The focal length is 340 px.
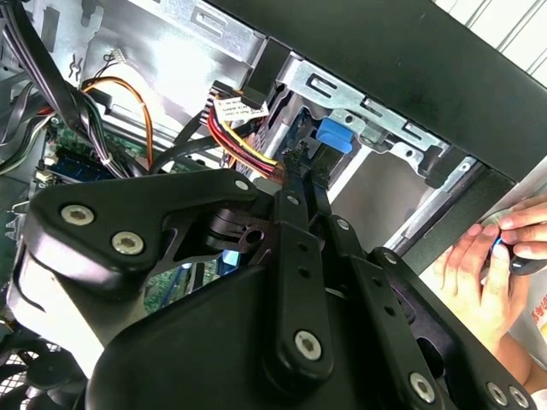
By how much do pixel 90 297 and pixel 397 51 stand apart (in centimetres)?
12.1

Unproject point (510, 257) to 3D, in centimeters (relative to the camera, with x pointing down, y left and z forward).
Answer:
(5.8, -25.6, 35.9)

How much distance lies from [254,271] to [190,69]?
0.243m

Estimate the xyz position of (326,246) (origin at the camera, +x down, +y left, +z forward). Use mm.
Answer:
(15, -19, 117)

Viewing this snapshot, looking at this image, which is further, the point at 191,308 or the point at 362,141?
the point at 362,141

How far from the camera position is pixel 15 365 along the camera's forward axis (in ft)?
1.074

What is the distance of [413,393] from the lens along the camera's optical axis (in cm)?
6.2

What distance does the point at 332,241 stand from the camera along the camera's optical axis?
0.376 feet

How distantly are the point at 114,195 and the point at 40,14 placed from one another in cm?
19.8

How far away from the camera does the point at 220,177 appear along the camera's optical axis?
11.0cm

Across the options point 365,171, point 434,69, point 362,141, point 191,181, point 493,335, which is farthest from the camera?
point 493,335

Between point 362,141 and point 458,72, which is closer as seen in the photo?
point 458,72

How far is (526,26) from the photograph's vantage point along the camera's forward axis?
0.277 metres

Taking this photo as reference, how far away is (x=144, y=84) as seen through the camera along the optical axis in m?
0.287

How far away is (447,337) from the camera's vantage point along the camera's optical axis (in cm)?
9.5

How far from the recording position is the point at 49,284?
68 millimetres

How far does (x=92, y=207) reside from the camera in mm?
74

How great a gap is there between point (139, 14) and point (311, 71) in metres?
0.200

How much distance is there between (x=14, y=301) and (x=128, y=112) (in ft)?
0.832

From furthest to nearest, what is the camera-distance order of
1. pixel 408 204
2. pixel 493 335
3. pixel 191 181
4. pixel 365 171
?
pixel 493 335 > pixel 365 171 > pixel 408 204 > pixel 191 181

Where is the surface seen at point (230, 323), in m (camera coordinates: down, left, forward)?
(0.025, 0.009, 0.070)

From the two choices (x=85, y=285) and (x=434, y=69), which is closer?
(x=85, y=285)

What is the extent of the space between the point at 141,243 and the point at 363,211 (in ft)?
0.668
